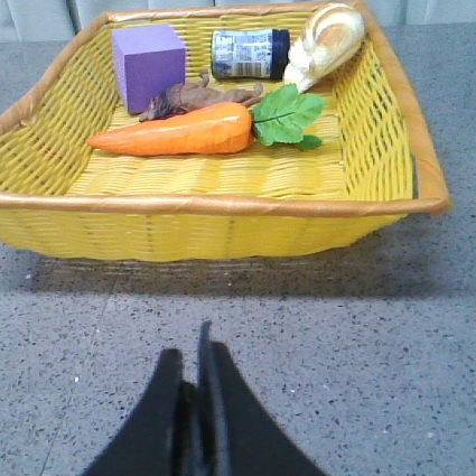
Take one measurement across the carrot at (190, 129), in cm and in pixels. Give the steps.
Physical size ≈ 13.5 cm
Opposite edges: (95, 134), (251, 126)
Apparent size = sqrt((251 - 95)^2 + (134 - 126)^2) = 156 px
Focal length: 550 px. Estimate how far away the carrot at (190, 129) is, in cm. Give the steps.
Depth = focal length * physical size / apparent size = 550 * 13.5 / 156 = 47.6 cm
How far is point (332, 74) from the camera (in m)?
0.54
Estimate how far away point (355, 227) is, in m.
0.30
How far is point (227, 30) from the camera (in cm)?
57.1
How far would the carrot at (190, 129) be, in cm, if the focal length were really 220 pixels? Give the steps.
Depth = focal length * physical size / apparent size = 220 * 13.5 / 156 = 19.0 cm
